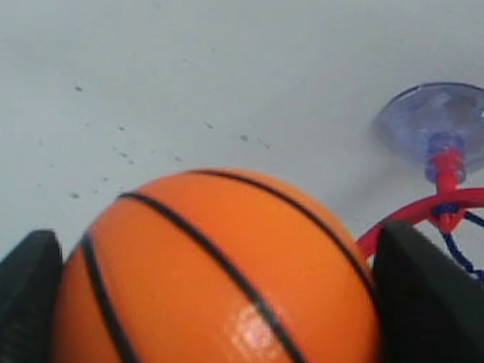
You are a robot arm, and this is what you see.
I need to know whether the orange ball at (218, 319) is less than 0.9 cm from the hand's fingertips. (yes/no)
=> No.
